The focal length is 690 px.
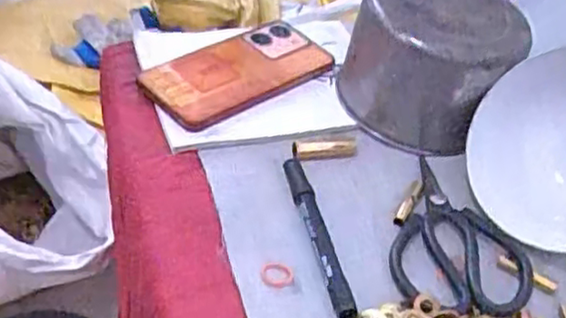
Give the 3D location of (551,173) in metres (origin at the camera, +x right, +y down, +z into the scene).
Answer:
(0.191, 0.010, 0.486)

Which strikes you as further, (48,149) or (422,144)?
(48,149)

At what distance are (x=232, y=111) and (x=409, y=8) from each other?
153 millimetres

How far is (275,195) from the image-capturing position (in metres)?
0.483

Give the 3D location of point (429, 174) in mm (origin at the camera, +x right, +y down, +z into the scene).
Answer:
(110, 12, 520)

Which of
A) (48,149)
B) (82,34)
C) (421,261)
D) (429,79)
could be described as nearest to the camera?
(421,261)

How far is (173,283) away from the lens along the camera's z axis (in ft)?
1.415

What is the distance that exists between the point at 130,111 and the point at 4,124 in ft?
0.956

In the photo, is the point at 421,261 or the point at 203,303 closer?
the point at 203,303

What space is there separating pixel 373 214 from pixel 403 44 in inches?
4.99

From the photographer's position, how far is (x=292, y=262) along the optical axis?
452 mm

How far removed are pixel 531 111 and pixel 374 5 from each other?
5.44 inches

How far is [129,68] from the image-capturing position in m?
0.564

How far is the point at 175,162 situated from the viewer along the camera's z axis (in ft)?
1.642

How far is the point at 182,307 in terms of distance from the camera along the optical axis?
0.424 m

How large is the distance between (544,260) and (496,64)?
145mm

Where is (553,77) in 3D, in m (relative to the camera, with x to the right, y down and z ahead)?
(0.191, -0.057, 0.489)

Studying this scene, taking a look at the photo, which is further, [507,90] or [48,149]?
[48,149]

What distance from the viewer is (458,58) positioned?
0.500 m

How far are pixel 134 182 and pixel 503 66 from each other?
28.1cm

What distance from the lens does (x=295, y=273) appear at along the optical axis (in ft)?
1.462

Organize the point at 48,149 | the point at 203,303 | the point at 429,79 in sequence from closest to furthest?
the point at 203,303 < the point at 429,79 < the point at 48,149

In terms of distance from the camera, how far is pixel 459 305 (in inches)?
16.95
